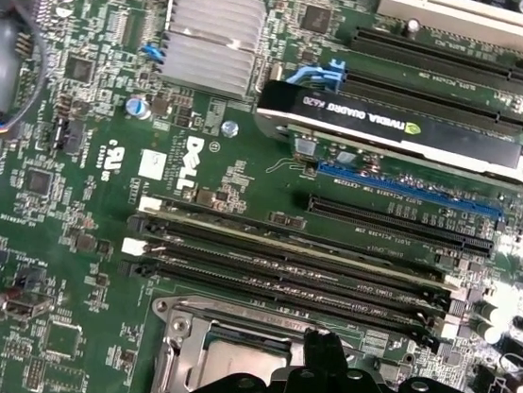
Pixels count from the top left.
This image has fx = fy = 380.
Suppose the finned heatsink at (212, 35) gets carried past the chip at (317, 17) to its far side. Would it go right or left across the image?
A: left
B: right
-> B
If the arm swaps the places of the chip at (317, 17) and the finned heatsink, which way does the finned heatsink travel in the image, left or right?
A: left
B: right
-> B
